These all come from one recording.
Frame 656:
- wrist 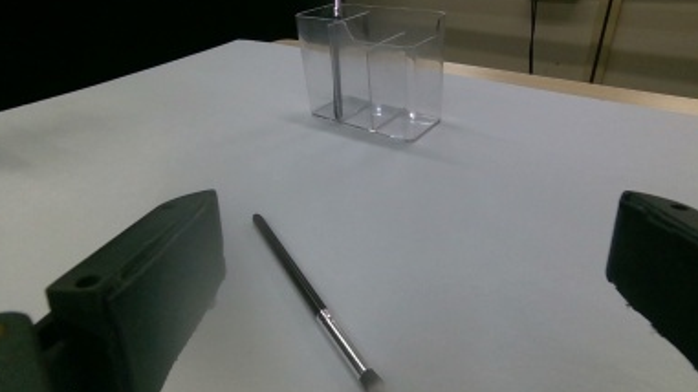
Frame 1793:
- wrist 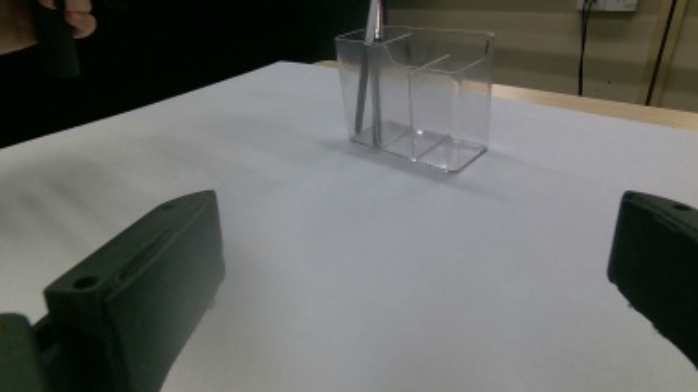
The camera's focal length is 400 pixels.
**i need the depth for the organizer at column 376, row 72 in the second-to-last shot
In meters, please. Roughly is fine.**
approximately 0.34 m

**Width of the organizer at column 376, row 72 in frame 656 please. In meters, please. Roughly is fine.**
approximately 0.14 m

